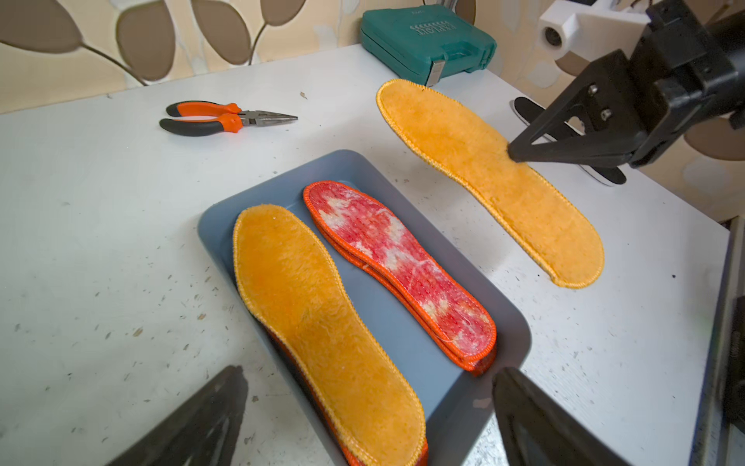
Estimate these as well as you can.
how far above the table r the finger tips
about 14.0 centimeters
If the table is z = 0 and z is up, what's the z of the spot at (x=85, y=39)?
about 4.5 centimeters
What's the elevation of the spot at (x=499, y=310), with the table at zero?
about 2.9 centimeters
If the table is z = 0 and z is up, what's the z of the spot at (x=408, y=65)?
about 3.0 centimeters
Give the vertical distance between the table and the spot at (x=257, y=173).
about 0.0 centimeters
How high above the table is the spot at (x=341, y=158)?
about 3.3 centimeters
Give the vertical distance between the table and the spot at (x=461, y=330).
about 1.9 centimeters
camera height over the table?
about 24.6 centimeters
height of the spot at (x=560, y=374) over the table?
about 0.0 centimeters
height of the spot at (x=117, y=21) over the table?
about 5.8 centimeters
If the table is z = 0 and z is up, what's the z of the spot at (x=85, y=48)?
about 3.6 centimeters
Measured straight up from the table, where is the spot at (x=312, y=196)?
about 2.4 centimeters
